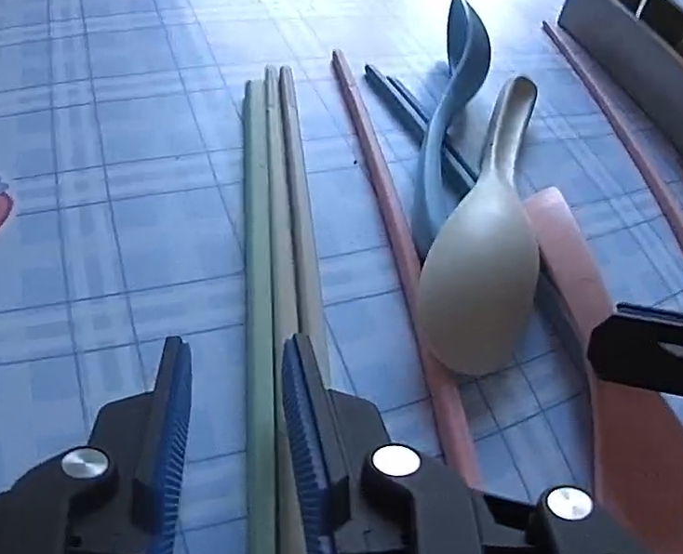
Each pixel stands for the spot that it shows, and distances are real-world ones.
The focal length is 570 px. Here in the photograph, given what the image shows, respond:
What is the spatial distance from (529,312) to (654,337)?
46 millimetres

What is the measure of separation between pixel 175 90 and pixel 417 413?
0.144 m

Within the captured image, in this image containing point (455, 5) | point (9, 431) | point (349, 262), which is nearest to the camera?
point (9, 431)

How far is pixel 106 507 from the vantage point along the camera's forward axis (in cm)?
6.9

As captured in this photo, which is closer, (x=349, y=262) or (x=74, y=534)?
(x=74, y=534)

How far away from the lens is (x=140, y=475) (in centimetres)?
7.5

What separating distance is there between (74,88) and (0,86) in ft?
0.101

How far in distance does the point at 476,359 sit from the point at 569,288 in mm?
38

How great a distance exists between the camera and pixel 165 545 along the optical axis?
0.237 ft

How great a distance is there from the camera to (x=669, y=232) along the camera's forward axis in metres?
0.219

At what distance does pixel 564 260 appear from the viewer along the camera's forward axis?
167 mm

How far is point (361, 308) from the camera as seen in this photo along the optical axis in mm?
163

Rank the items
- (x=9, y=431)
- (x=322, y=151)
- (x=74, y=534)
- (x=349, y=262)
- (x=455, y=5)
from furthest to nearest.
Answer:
(x=455, y=5)
(x=322, y=151)
(x=349, y=262)
(x=9, y=431)
(x=74, y=534)

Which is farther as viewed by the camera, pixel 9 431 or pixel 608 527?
pixel 9 431

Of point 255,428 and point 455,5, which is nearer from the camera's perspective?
point 255,428

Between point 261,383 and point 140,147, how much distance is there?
93 mm

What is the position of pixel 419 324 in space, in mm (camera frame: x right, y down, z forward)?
(22, 13, 159)

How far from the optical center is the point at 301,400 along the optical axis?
101mm

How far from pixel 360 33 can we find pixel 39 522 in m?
0.246

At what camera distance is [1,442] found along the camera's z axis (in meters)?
0.114

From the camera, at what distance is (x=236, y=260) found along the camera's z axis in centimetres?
16.2

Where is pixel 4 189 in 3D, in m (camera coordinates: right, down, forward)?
(-0.105, -0.026, 0.156)

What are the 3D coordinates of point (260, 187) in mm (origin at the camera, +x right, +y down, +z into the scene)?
(-26, -29, 180)
